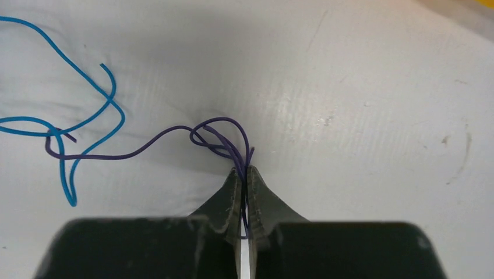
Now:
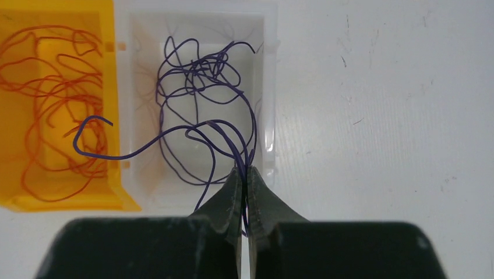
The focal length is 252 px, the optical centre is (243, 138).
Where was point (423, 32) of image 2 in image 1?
out of view
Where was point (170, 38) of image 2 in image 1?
out of view
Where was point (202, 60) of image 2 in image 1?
out of view
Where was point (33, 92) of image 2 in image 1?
out of view
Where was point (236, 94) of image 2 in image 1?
out of view
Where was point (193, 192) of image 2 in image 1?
out of view
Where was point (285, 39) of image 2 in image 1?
out of view
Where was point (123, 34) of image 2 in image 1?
out of view
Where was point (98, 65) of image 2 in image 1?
out of view
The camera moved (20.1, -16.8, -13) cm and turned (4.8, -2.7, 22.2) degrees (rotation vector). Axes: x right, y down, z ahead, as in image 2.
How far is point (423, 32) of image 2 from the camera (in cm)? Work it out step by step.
In image 1: out of view, so can't triangulate
Depth by eye ≈ 28.0 cm
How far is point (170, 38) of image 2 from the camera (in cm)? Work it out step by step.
In image 1: out of view, so can't triangulate
Depth by eye ≈ 24.4 cm
